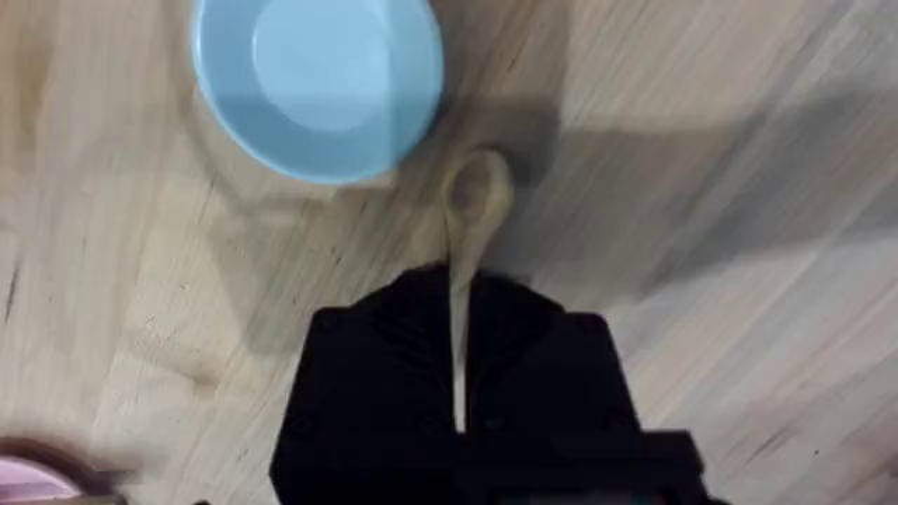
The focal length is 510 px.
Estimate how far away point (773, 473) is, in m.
0.254
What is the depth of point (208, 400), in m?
0.238
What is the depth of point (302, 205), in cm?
19.6
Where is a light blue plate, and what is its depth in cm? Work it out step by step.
Pixel: (319, 77)
Edge pixels: (202, 92), (442, 92)
Size in the image = 442 − 202 = 240 px
Real size ≈ 7.8 cm
Distance from the camera = focal length × real size / size in the image = 510 × 7.8 / 240 = 16.6 cm
